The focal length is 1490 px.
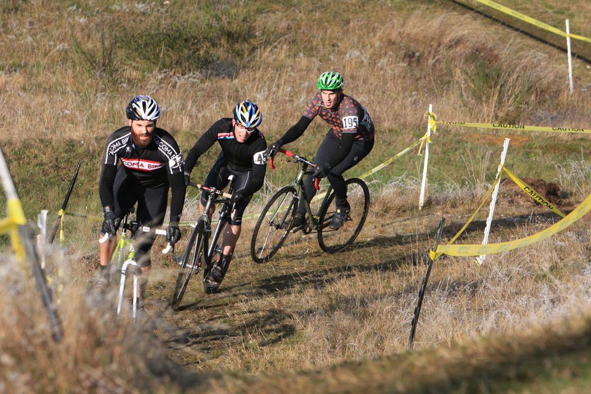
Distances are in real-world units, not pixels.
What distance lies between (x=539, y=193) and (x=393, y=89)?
16.8 m

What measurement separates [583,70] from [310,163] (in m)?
36.0

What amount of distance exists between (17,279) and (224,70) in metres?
34.4

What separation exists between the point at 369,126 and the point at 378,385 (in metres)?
12.9

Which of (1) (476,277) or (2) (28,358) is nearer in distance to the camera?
(2) (28,358)

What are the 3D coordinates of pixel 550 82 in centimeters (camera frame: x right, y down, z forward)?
(805, -360, 4714)

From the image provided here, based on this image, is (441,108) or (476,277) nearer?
(476,277)

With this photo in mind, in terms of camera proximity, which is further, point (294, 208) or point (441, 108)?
point (441, 108)

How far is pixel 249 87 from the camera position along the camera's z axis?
3991 cm

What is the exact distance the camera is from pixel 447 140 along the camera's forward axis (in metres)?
35.2

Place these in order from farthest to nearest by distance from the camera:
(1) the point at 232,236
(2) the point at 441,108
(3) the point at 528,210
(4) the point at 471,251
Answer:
(2) the point at 441,108 > (3) the point at 528,210 > (1) the point at 232,236 > (4) the point at 471,251

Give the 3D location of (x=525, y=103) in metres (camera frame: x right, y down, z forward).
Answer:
(6.38, -2.58, 41.49)

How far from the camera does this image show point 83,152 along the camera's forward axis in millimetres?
29922

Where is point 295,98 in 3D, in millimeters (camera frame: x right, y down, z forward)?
(8, -2566, 38945)

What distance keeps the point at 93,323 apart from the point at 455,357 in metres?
2.01

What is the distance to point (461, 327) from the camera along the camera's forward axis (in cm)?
1395

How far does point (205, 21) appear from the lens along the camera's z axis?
45.7 meters

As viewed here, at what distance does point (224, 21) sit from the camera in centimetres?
4550

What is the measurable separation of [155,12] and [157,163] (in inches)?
1231

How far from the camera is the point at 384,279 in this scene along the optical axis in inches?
727

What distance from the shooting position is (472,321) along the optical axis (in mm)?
14233

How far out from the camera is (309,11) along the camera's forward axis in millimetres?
52063

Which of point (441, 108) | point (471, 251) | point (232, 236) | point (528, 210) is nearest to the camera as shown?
point (471, 251)
